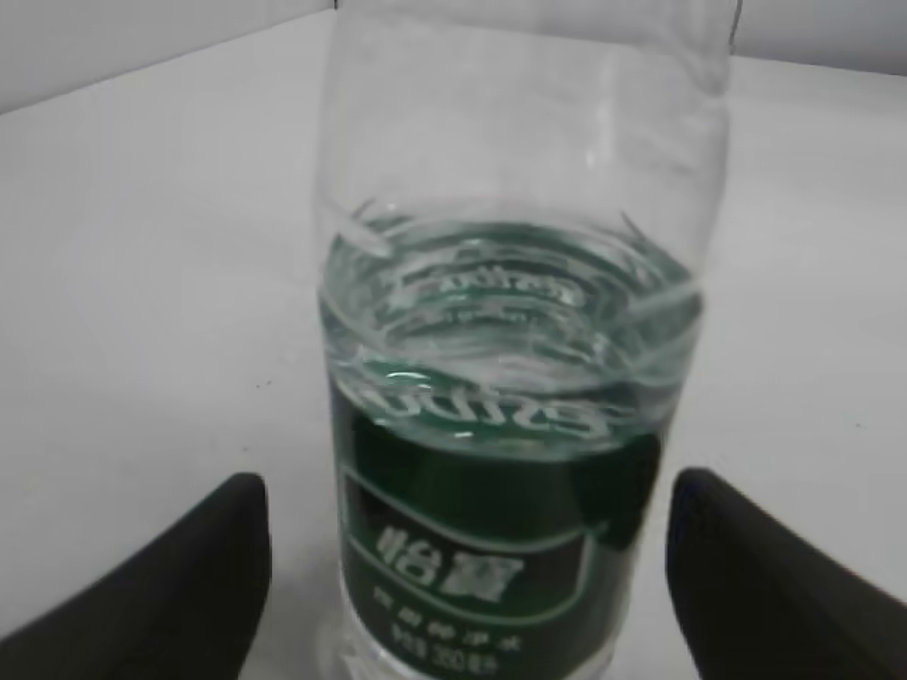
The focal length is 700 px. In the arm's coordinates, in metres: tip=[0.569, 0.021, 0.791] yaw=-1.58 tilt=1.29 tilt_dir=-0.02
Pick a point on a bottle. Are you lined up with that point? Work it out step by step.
Bottle: pixel (510, 425)
Where the gripper would land if it went straight down: (457, 666)
Offset right in the image ~ 0.003 m
Offset up in the image ~ -0.009 m, ignoring height (the point only appears above the landing spot because of the viewpoint)
Image right, in the arm's axes = (cos(yaw), sin(yaw)) = (cos(-1.58), sin(-1.58)) = (-0.009, -1.000)
Image up, in the arm's axes = (-sin(yaw), cos(yaw)) = (1.000, -0.009)
Move = offset right * image right + offset up * image up = 0.003 * (-0.009, -1.000) + (-0.009) * (1.000, -0.009) = (-0.009, -0.003) m
Target = tip + move = (0.569, 0.021) + (-0.009, -0.003) = (0.560, 0.018) m
Length of the move = sqrt((-0.009)**2 + (-0.003)**2) = 0.009 m
Lined up (within 0.02 m)? 0.009 < 0.02, so yes
